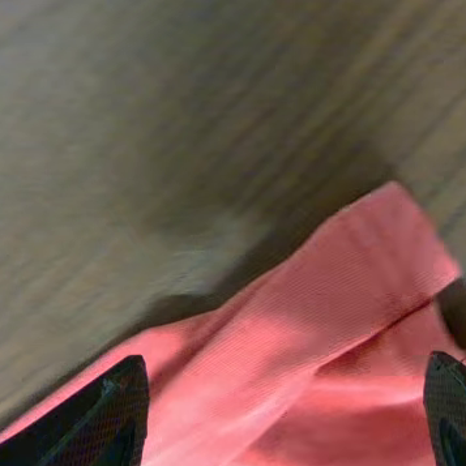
Q: whats the distance gripper tips -> the red fabric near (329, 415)
(Unit: centimeters) Roughly is fine. Spell it out.
A: Five centimetres
